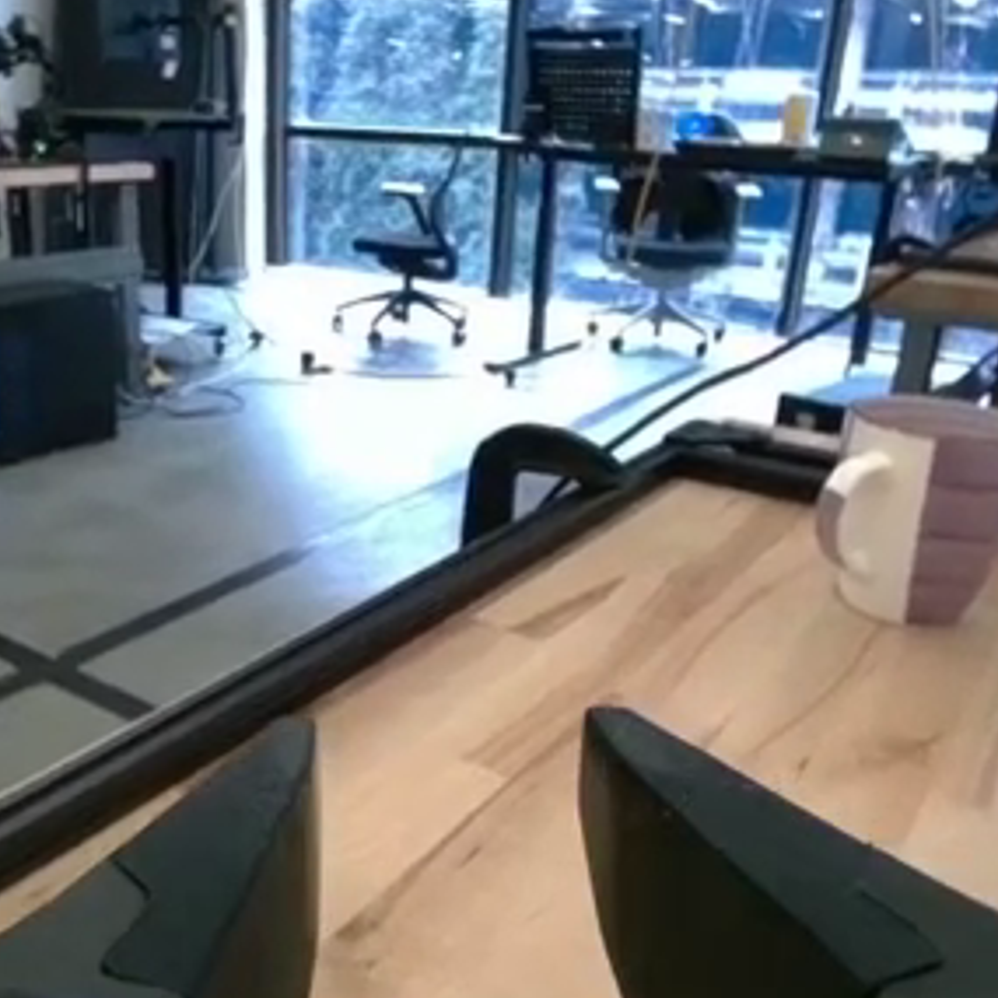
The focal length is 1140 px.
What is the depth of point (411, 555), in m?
2.694
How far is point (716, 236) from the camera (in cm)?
412.4
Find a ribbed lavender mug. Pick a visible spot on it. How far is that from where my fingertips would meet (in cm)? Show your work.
Where the fingertips would meet: pixel (446, 764), depth ≈ 11.0 cm
Ribbed lavender mug: pixel (933, 477), depth ≈ 53.9 cm
Ahead = object depth − fingertip depth = 53.9 − 11.0 = 42.9 cm
Right of the fingertips ≈ 27.2 cm
Down from the fingertips ≈ -6.1 cm
Total distance = √(ahead² + right² + down²) = √(42.9² + 27.2² + (-6.1)²) = 51.2 cm
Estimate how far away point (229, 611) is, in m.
2.395
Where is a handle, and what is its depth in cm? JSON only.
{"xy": [863, 470], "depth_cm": 54.9}
